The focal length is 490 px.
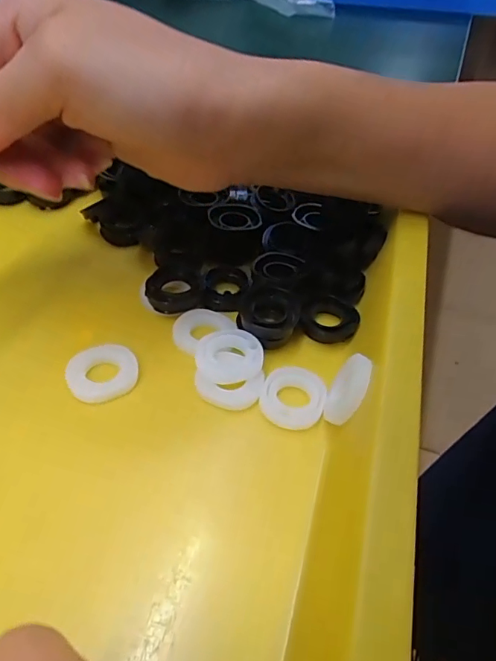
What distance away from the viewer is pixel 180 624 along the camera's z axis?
0.169m

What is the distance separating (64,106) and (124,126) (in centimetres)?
1.8

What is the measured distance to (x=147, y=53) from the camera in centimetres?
14.4

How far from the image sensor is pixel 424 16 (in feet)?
2.207

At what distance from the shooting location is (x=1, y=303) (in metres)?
0.215

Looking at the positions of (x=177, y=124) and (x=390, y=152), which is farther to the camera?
(x=390, y=152)

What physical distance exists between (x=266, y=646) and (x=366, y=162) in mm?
185

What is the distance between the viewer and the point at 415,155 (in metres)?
0.208

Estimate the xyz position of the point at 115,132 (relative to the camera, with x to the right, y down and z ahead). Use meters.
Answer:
(-0.042, -0.064, 0.157)

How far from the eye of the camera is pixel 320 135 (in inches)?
7.12

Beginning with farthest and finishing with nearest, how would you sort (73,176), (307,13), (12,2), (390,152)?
1. (307,13)
2. (390,152)
3. (73,176)
4. (12,2)

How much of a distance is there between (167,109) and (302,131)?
5.1cm

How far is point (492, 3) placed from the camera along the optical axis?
722 mm

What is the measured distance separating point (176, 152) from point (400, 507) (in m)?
0.183

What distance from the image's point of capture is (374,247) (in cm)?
24.0

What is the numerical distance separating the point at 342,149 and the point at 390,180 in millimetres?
33

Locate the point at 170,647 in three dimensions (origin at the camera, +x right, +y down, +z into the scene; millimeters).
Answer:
(-26, 105, 162)

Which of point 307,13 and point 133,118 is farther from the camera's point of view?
point 307,13

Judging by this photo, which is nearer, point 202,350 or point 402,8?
point 202,350

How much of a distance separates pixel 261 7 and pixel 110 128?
2.138ft

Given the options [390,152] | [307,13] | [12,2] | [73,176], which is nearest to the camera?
[12,2]

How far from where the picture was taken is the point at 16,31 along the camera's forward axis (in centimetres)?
15.1

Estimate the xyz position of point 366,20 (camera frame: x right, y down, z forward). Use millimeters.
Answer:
(160, -417, 658)
